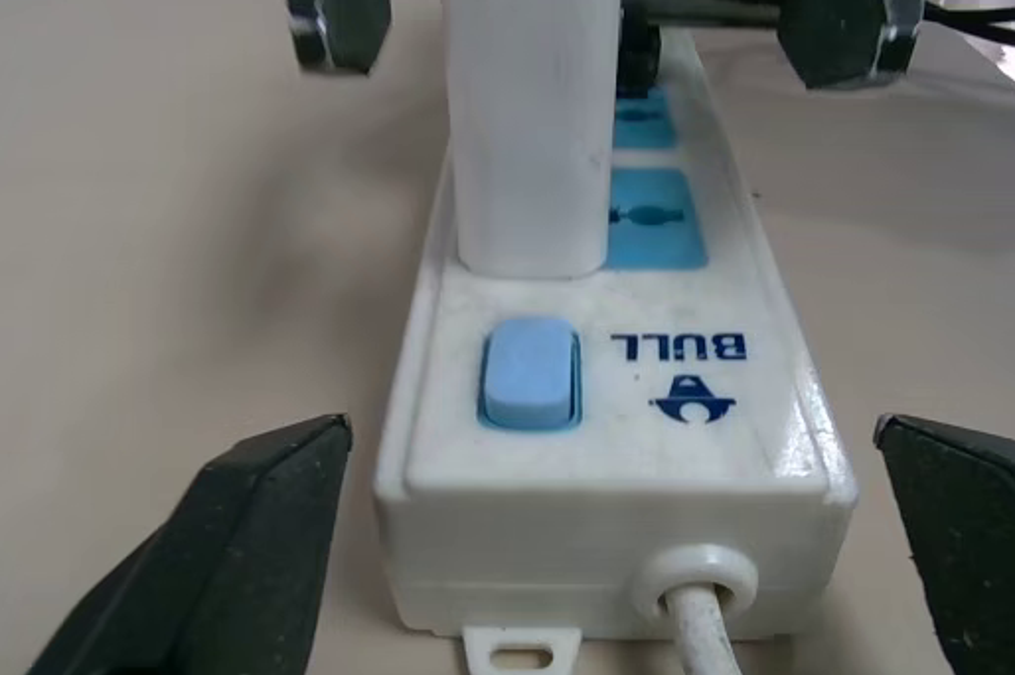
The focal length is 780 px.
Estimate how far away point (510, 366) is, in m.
0.10
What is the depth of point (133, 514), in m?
0.12
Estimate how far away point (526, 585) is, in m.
0.10
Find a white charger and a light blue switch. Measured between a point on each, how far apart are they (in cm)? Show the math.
White charger: pixel (528, 85), depth ≈ 10.3 cm
Light blue switch: pixel (528, 374), depth ≈ 10.3 cm
Offset across the image ≈ 3.8 cm
Depth offset = 10.3 − 10.3 = 0.0 cm
Straight-line distance = √(offset across the image² + depth offset²) = √(3.8² + 0.0²) = 3.8 cm
